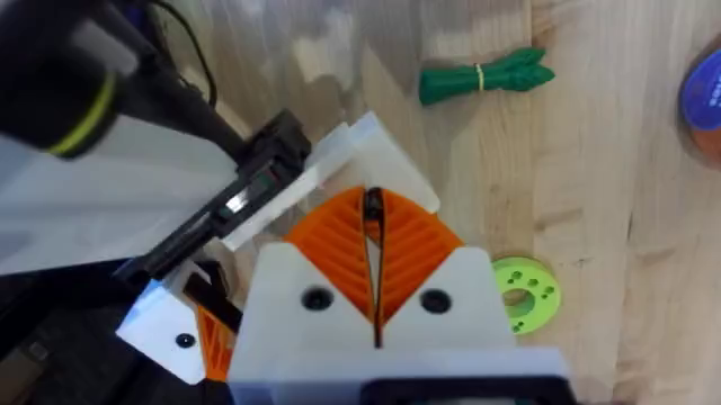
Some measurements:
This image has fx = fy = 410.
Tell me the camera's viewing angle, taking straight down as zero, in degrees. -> 26°
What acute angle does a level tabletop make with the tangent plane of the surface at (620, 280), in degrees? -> 0°
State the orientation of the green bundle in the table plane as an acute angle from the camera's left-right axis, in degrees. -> 10°
